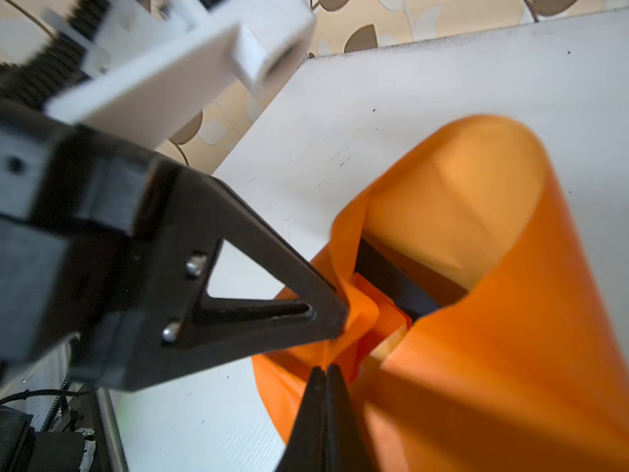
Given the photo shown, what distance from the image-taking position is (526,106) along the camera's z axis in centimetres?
28.3

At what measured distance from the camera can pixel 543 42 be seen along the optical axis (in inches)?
12.52

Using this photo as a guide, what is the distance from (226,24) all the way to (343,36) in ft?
1.993

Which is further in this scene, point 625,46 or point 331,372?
point 625,46

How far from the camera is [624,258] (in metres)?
0.182

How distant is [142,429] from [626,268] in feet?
1.604

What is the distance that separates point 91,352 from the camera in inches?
3.23

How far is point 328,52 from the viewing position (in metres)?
0.635

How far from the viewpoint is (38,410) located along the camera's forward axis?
1.331 feet

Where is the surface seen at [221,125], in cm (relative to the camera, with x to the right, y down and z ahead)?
(-22.0, -24.8, 63.3)

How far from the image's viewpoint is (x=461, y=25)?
421mm

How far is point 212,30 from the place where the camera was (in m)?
0.086

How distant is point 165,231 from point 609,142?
35.0 cm

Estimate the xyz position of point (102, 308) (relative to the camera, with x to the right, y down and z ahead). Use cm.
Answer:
(-6.3, 2.0, 8.2)

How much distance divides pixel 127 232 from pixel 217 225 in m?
0.025

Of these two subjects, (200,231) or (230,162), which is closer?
(200,231)

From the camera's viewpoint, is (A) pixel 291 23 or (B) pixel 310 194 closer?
(A) pixel 291 23

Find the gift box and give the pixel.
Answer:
(393, 281)
